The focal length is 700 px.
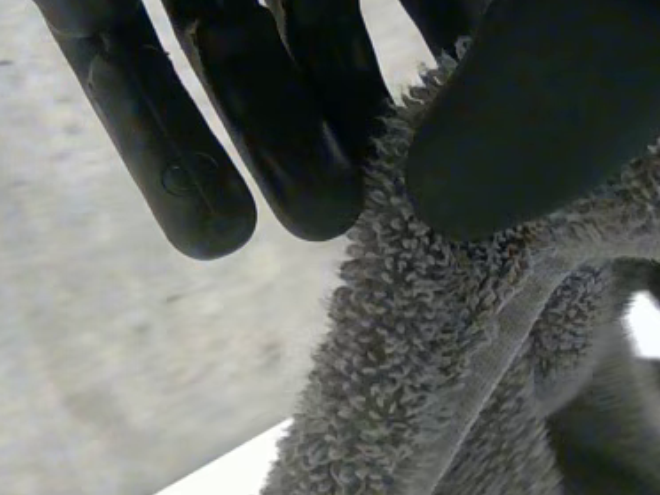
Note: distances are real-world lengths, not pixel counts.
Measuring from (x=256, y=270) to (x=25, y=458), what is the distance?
276 millimetres

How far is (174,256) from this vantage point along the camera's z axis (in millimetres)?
717

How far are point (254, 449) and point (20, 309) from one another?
25.6 cm

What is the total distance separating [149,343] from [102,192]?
0.501 feet

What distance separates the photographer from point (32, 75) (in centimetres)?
66.7

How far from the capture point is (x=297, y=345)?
2.534 ft

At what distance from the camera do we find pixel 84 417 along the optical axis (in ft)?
2.191

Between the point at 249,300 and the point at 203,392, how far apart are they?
10.5 cm

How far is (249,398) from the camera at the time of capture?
2.434 ft

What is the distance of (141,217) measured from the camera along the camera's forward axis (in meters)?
0.704

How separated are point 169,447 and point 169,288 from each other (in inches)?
6.18

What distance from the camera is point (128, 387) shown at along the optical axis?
0.688m

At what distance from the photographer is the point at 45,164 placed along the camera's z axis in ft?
2.190

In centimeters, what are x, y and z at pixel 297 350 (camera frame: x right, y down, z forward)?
(-3.5, 11.3, 77.2)

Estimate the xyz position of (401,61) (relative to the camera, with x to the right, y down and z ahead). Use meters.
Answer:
(0.091, -0.233, 0.865)

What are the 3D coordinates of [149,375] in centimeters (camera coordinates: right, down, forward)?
(-17.4, 12.5, 69.7)

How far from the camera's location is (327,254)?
2.609ft
